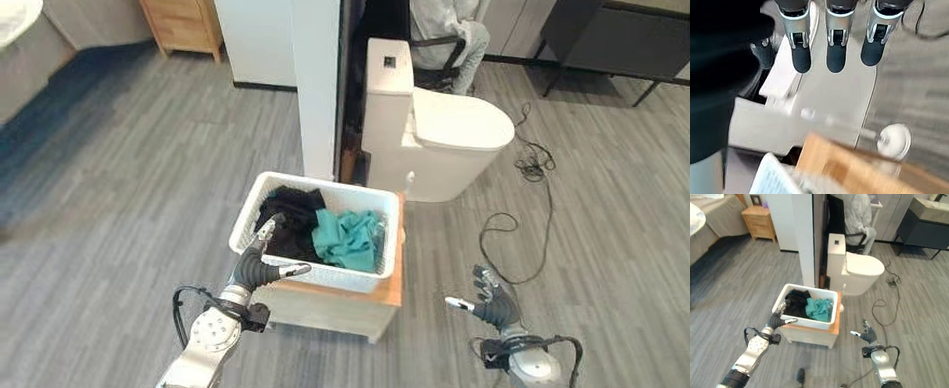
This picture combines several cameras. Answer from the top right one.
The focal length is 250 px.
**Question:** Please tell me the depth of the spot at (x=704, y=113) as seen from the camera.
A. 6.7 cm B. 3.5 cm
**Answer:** A

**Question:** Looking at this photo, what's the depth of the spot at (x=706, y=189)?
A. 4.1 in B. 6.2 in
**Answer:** A

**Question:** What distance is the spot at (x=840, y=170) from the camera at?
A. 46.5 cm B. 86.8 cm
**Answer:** A

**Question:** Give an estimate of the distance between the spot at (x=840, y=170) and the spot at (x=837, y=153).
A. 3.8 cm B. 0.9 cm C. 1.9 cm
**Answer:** A

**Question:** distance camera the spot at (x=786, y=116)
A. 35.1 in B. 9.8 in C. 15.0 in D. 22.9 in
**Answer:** A

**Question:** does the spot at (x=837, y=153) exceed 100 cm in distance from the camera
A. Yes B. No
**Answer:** B

